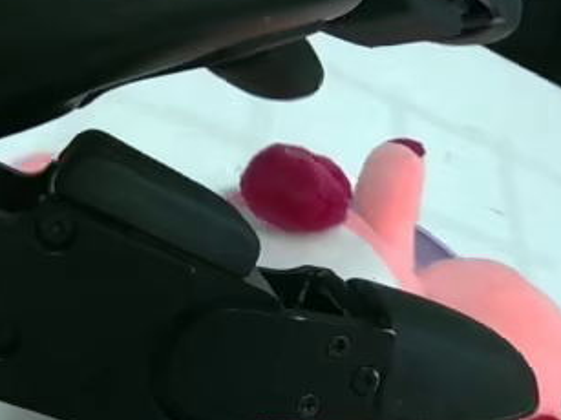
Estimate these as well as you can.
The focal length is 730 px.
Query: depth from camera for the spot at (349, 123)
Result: 17.3 inches
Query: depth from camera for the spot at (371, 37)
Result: 5.2 inches
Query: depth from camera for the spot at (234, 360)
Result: 3.9 inches
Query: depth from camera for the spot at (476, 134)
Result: 19.5 inches
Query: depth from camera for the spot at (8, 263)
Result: 3.4 inches
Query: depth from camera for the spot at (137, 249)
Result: 3.7 inches
